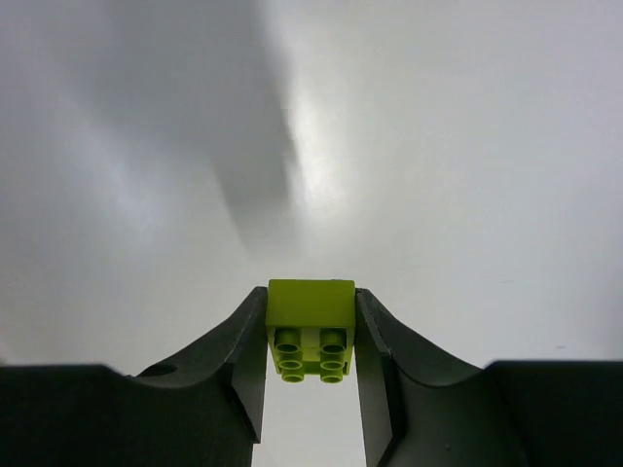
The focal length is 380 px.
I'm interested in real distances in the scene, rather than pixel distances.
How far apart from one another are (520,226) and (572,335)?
14.7cm

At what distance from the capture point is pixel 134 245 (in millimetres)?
212

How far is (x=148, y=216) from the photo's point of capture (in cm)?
20.5

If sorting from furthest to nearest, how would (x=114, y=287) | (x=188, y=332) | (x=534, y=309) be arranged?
(x=534, y=309) → (x=188, y=332) → (x=114, y=287)

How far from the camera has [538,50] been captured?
0.642 ft

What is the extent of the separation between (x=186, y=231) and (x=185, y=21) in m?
0.104

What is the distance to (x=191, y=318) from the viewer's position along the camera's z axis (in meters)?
0.246

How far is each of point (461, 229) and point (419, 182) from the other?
4.9cm

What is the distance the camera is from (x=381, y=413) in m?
0.085

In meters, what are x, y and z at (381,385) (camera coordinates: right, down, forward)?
(0.014, 0.032, 0.083)

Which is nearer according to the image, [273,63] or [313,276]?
[273,63]

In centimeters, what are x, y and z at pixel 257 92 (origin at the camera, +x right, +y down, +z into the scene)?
(-2.9, -7.0, 18.3)

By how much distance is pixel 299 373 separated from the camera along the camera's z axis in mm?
147

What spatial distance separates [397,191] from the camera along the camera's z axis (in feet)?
0.735

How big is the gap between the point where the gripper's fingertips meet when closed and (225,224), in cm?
8.8

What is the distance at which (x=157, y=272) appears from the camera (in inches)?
8.81

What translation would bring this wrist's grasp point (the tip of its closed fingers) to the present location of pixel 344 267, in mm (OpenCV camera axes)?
(19, -3, 97)

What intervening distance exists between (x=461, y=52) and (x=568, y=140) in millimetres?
93

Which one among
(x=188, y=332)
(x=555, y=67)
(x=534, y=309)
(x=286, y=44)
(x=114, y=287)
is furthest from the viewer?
(x=534, y=309)

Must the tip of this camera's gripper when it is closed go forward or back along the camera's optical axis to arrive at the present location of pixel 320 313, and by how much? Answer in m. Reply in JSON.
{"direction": "back", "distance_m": 0.022}

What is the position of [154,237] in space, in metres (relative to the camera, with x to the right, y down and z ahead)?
(-0.091, 0.000, 0.212)

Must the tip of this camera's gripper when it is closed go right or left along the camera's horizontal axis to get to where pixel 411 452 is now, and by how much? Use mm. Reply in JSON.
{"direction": "right", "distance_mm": 19}

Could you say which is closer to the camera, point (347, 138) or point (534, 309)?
point (347, 138)

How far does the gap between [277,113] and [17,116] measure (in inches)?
4.59

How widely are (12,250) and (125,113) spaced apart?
0.100m

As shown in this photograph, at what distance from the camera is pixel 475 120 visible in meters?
0.210

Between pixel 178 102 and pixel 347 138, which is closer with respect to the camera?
pixel 178 102
